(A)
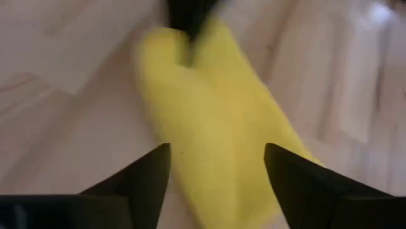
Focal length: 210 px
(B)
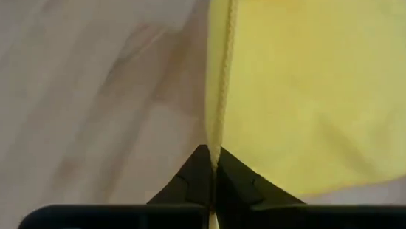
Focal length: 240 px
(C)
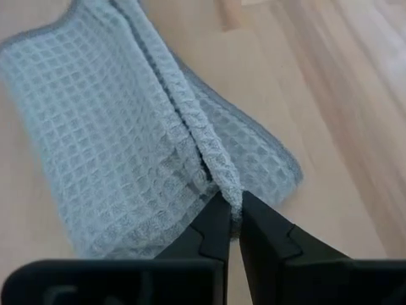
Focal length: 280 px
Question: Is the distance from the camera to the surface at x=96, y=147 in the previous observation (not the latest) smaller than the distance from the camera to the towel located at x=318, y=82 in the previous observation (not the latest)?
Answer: yes

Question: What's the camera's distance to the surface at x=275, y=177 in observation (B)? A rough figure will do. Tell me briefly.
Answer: 22cm from the camera.

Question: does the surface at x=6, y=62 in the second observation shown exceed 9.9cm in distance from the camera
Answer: yes

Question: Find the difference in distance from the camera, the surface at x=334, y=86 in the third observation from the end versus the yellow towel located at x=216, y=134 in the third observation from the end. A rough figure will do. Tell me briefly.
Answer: Around 6cm, I think.

